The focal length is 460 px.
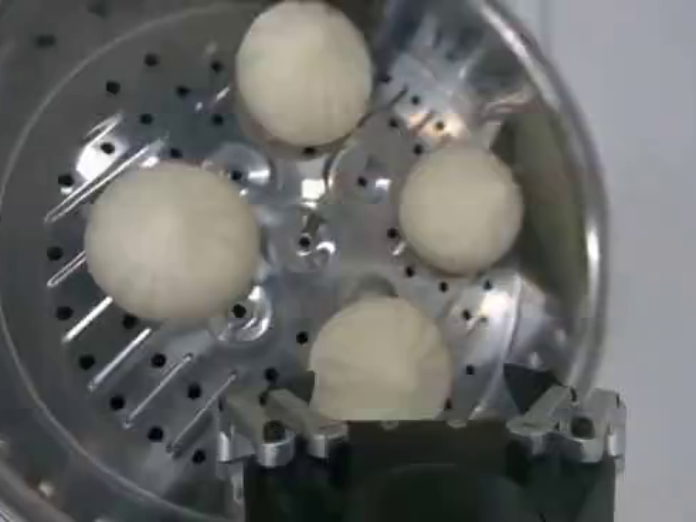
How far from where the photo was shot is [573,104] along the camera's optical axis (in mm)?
235

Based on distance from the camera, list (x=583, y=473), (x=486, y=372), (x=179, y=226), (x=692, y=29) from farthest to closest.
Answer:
1. (x=692, y=29)
2. (x=486, y=372)
3. (x=179, y=226)
4. (x=583, y=473)

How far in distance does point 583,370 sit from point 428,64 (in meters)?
0.199

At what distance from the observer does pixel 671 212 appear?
378mm

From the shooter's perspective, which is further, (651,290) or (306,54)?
(651,290)

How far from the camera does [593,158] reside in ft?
0.764

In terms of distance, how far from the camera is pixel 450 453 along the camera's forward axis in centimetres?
12.0

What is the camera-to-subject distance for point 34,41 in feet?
0.709

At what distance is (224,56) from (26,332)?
0.569 ft

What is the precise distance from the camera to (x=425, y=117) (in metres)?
0.294

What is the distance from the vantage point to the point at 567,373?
0.219 meters

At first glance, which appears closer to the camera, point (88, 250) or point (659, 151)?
point (88, 250)

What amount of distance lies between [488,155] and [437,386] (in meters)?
0.132

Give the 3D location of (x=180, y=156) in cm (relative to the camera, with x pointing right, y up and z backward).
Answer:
(-8.8, 5.5, -25.3)

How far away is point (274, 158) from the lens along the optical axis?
265 mm

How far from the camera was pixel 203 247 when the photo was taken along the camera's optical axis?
0.205 m

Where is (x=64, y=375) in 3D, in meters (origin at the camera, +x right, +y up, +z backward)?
(-0.126, -0.051, -0.216)

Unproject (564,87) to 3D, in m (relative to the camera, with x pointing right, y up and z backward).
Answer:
(0.115, 0.092, -0.235)

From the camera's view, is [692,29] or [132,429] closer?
[132,429]

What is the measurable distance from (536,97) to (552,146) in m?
0.028

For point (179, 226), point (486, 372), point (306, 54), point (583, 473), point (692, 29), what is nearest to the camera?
point (583, 473)

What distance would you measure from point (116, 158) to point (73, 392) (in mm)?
115

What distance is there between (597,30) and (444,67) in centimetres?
29.4
